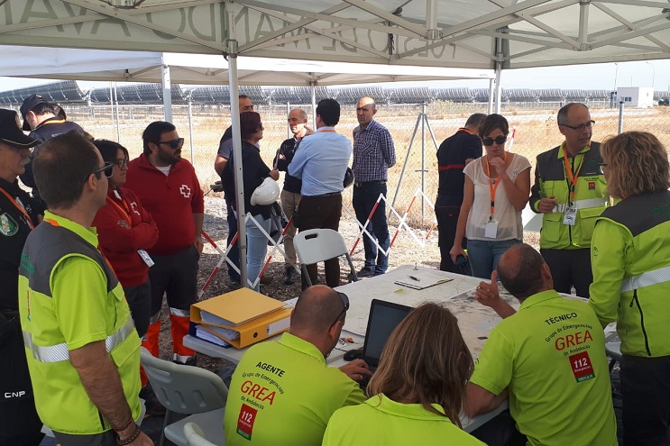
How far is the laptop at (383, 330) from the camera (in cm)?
241.6
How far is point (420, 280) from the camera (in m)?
3.584
